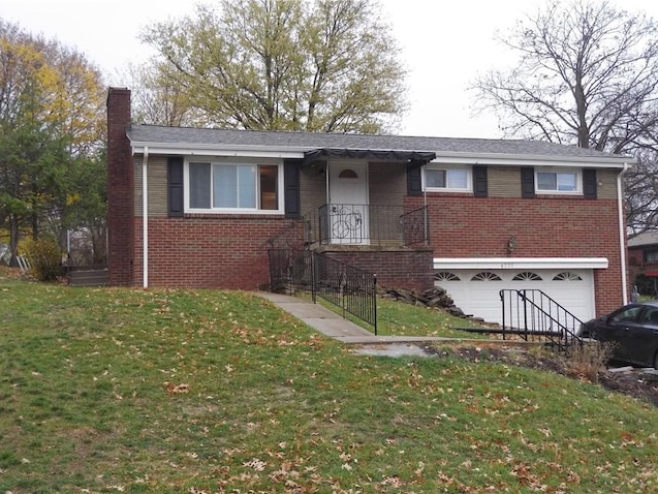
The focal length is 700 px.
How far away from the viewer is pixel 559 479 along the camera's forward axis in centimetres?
661

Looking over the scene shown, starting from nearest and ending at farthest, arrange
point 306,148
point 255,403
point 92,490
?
point 92,490 < point 255,403 < point 306,148

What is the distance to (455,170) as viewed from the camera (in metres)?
19.2

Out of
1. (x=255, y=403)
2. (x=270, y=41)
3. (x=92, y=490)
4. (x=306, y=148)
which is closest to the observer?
(x=92, y=490)

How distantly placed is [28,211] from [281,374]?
18633mm

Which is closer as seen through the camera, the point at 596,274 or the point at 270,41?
the point at 596,274

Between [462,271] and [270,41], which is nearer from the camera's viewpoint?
[462,271]

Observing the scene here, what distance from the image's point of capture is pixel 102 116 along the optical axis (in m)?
33.0

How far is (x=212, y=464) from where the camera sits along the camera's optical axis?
6109 mm

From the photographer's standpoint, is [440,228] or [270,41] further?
[270,41]

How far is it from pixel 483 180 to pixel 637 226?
23.4 m

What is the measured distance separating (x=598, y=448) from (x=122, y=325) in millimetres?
6676

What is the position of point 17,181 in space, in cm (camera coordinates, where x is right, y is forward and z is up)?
(-1093, 2449, 230)

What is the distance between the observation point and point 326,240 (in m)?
17.7

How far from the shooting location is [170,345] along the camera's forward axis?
374 inches

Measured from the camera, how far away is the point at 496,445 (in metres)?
7.08

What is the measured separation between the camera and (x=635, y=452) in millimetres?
7534

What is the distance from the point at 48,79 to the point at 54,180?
8951 mm

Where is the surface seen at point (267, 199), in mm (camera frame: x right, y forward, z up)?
(-1599, 18046, 1213)

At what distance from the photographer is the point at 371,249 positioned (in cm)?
1705

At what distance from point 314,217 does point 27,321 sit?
899 cm

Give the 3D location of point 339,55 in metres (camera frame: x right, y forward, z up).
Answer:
(0.53, 35.56, 9.74)

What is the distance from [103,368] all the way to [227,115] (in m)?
28.1
